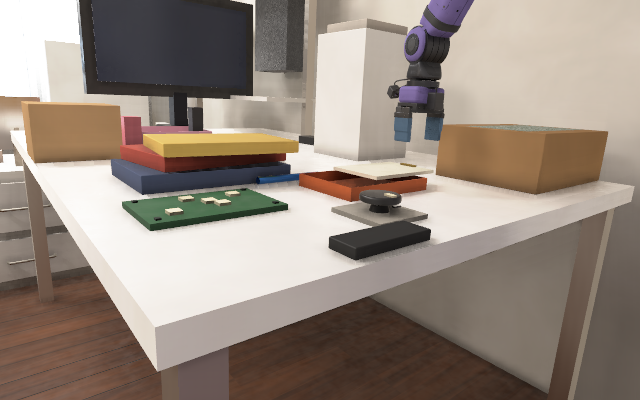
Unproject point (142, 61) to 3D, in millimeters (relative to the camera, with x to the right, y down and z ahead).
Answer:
(-717, -559, 1685)

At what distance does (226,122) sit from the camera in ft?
9.776

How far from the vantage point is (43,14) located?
280.8cm

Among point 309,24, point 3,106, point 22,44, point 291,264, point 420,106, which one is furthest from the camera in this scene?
point 22,44

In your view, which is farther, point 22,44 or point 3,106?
point 22,44

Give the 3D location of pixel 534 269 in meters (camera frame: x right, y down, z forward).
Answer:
(0.706, 0.229, 1.374)

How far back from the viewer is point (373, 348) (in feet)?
5.245

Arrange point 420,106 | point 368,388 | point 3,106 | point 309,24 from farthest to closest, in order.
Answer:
point 3,106, point 309,24, point 368,388, point 420,106

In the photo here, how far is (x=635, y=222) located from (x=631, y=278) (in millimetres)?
159

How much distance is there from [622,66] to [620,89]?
0.198 feet

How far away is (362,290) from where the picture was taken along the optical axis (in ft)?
1.562

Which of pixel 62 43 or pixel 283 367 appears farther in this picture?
pixel 62 43

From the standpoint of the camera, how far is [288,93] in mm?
2346

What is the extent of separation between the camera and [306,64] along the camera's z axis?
1.806 metres

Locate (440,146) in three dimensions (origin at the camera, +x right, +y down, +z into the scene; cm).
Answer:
(30.7, -13.6, 106.4)

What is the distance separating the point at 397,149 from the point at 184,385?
110.4 centimetres

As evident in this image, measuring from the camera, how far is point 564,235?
1.289 m

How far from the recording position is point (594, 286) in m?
1.102

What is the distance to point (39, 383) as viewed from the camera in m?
1.331

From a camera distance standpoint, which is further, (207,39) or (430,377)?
(207,39)

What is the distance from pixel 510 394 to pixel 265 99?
4.598ft

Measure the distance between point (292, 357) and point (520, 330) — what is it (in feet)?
2.639

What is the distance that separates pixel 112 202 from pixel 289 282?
1.368 ft
